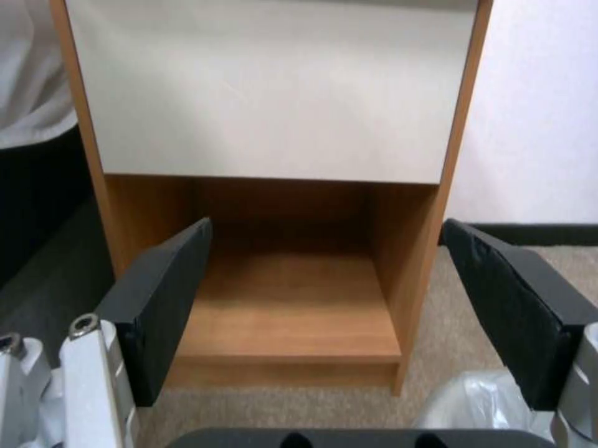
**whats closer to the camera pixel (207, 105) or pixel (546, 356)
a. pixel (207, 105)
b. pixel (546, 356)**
b.

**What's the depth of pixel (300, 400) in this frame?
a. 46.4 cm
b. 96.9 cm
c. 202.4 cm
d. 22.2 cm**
a.

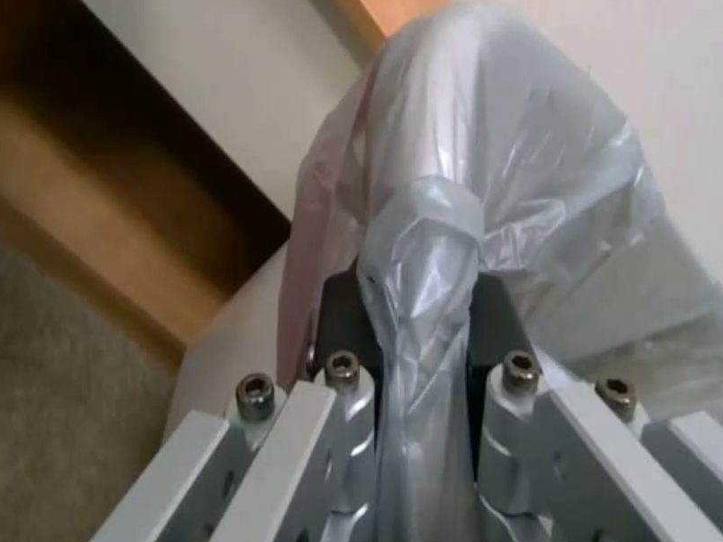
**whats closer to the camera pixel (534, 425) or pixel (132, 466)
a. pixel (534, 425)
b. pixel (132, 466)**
a.

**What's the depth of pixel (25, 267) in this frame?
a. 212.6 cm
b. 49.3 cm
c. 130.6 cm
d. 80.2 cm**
b.

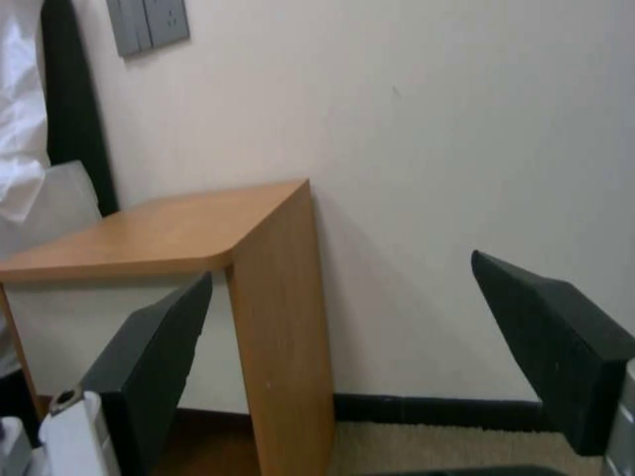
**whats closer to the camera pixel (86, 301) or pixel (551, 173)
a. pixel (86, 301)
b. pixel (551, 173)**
a.

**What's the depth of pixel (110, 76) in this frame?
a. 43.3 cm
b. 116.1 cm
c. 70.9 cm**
c.

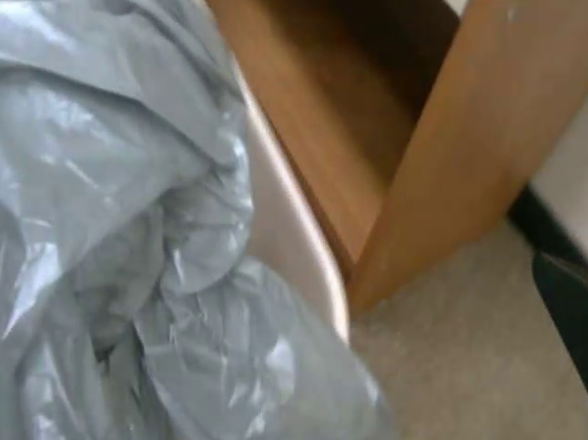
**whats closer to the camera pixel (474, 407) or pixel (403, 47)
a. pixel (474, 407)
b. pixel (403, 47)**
a.

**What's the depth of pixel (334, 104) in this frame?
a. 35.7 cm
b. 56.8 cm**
b.

